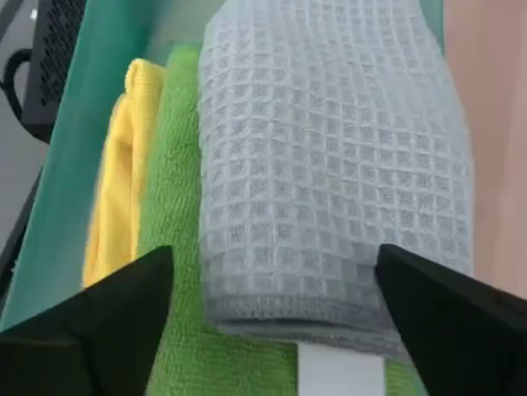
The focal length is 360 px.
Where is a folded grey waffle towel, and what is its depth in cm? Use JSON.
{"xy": [331, 165], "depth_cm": 12.7}
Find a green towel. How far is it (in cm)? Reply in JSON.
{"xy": [171, 220], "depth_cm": 12.1}
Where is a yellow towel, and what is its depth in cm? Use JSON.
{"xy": [116, 188], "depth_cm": 16.4}
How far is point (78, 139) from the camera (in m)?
0.180
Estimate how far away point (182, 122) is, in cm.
13.2
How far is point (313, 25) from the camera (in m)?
0.149
